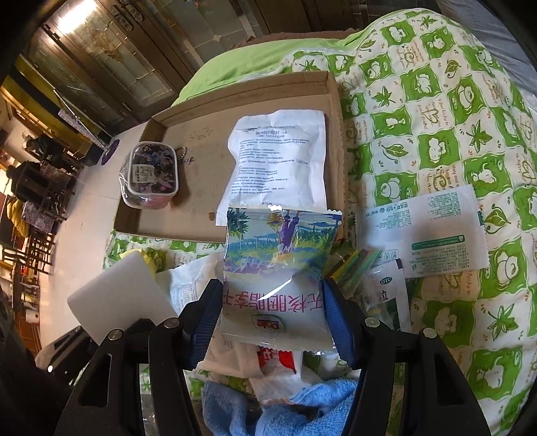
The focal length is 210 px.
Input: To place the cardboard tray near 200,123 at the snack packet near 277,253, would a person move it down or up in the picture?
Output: down
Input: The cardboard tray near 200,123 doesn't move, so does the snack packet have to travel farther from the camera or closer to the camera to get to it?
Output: farther
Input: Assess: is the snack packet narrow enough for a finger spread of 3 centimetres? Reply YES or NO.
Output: NO
